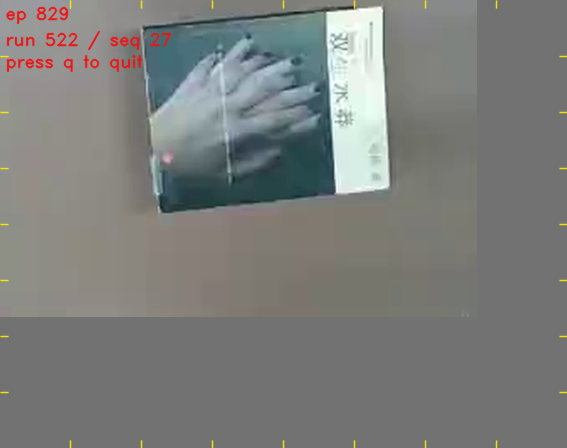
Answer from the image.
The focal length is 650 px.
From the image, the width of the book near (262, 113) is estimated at 20.9cm.
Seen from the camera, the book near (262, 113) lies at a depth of 57.5cm.
